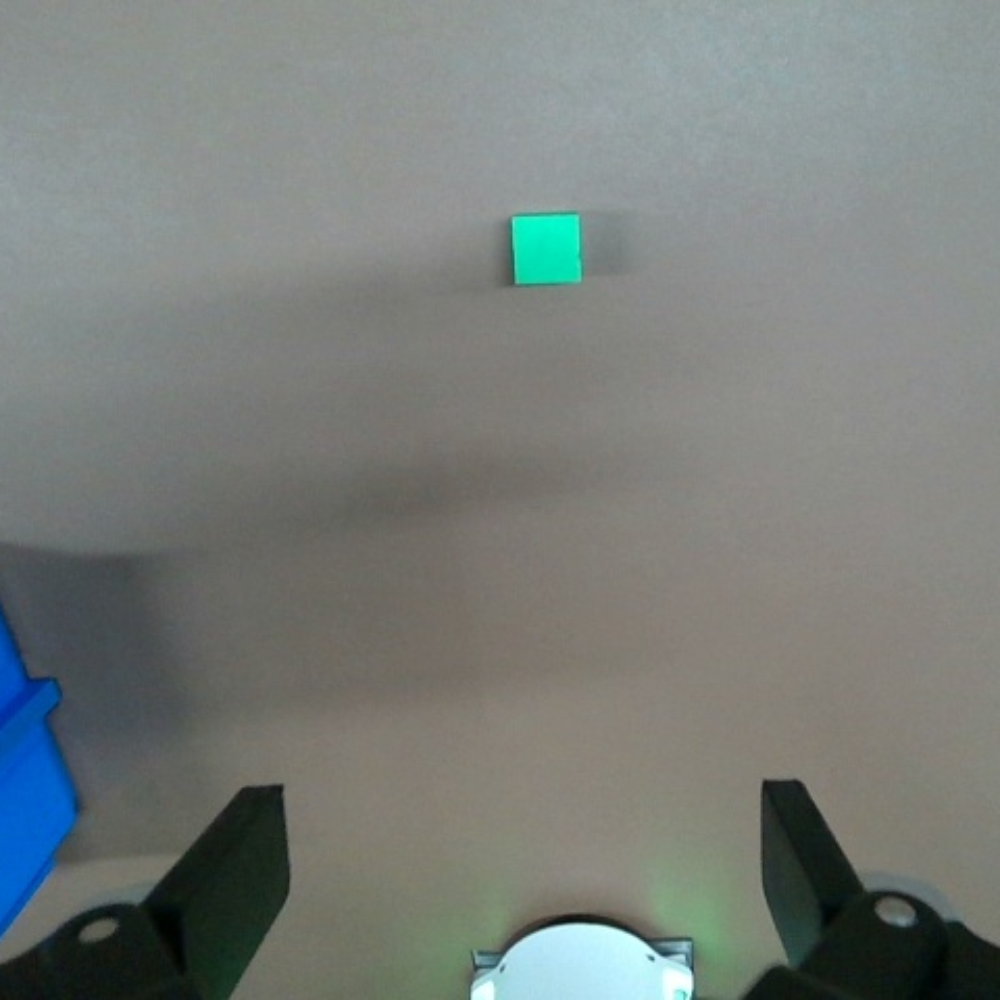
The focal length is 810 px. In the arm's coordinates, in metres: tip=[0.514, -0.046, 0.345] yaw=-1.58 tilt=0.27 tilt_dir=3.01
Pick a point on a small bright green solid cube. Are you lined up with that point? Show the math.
Small bright green solid cube: at (546, 240)
Spot straight below the gripper: (573, 384)
Error right in the picture ≈ -0.013 m
Error up in the picture ≈ 0.086 m
Picture right, in the arm's axes = (cos(yaw), sin(yaw)) = (cos(-1.58), sin(-1.58)) = (-0.009, -1.000)
Picture up, in the arm's axes = (-sin(yaw), cos(yaw)) = (1.000, -0.009)
Move = error right · picture right + error up · picture up = -0.013 · (-0.009, -1.000) + 0.086 · (1.000, -0.009) = (0.086, 0.012) m
Goal = tip + move = (0.514, -0.046) + (0.086, 0.012) = (0.600, -0.034) m
Distance to move = √(0.086² + 0.012²) = 0.087 m
Lined up (within 0.02 m)? 0.087 ≥ 0.02, so no
